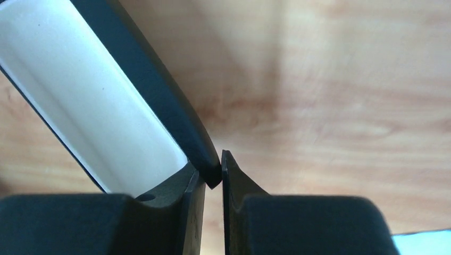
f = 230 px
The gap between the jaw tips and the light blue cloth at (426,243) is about 6.8 inches.
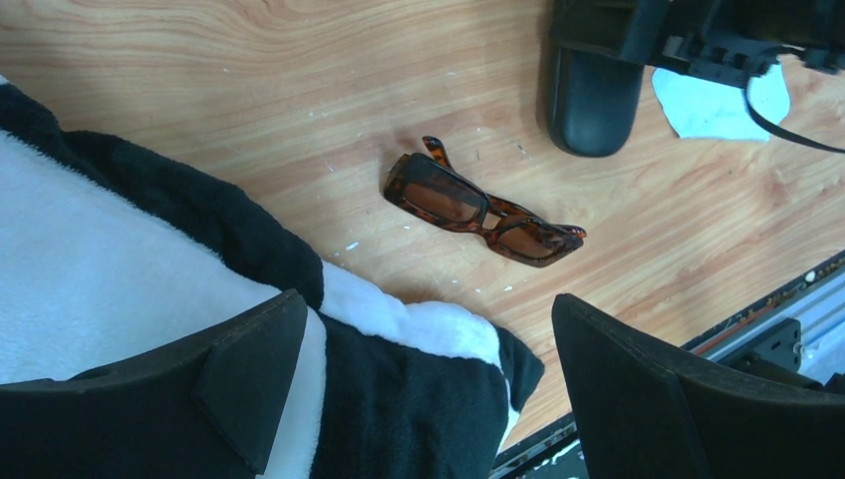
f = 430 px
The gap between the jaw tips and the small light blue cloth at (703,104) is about 13.9 inches.
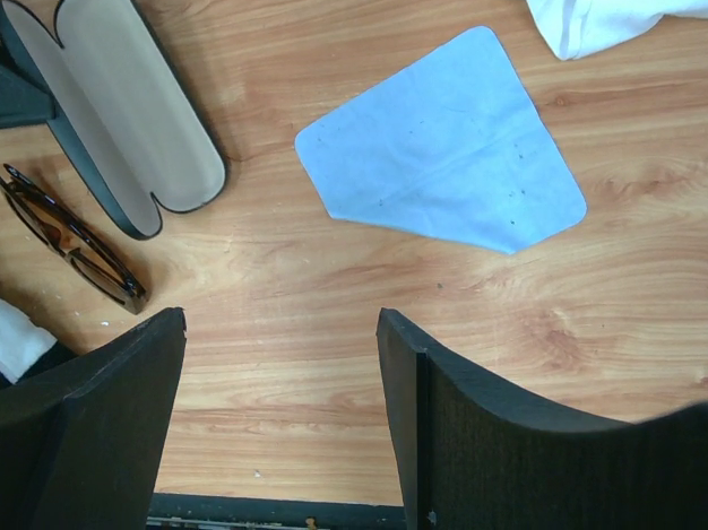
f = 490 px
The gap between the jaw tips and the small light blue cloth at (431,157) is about 7.8 inches.
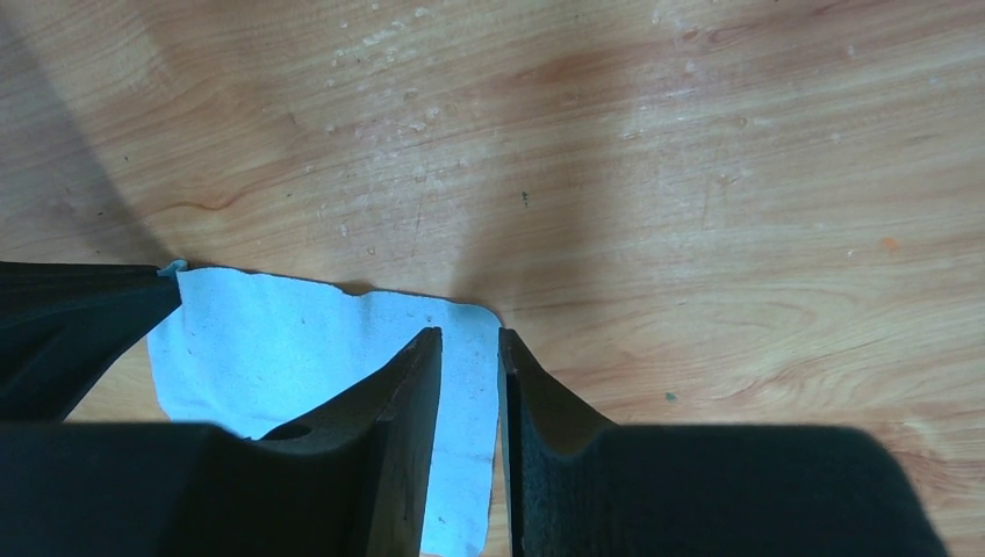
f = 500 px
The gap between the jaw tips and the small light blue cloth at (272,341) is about 3.1 inches.
